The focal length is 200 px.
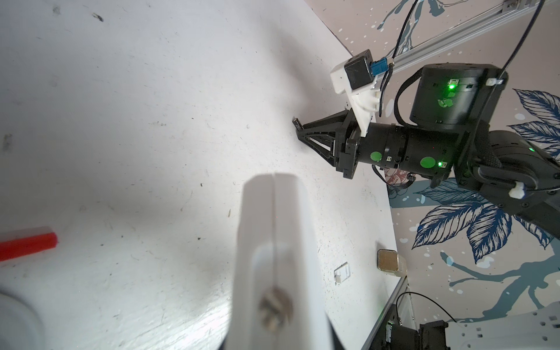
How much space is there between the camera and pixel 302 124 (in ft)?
1.180

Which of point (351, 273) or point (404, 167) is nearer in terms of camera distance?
point (404, 167)

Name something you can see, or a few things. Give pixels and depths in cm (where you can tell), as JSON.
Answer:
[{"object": "metal spring contact", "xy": [275, 306], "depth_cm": 7.1}, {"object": "remote", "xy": [272, 224]}]

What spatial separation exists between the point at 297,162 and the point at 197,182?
0.574 feet

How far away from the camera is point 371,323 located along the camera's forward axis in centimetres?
44.4

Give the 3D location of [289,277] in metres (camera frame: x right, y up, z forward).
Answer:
(0.004, -0.040, 0.079)

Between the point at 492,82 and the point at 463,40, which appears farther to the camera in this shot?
the point at 463,40

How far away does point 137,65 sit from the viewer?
0.568ft

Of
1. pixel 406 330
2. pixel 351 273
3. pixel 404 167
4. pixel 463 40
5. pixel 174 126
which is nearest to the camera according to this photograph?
pixel 174 126

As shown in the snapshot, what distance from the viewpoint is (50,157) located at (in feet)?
0.417

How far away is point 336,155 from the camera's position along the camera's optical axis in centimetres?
29.6

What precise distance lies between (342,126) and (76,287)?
299mm

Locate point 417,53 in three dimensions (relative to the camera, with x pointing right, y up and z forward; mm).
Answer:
(496, 391, 702)

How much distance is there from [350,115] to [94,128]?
28.7cm

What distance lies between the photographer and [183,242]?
179 millimetres

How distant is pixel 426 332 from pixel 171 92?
2.059 ft

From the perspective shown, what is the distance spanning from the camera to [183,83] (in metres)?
0.202

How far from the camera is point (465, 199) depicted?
616 mm
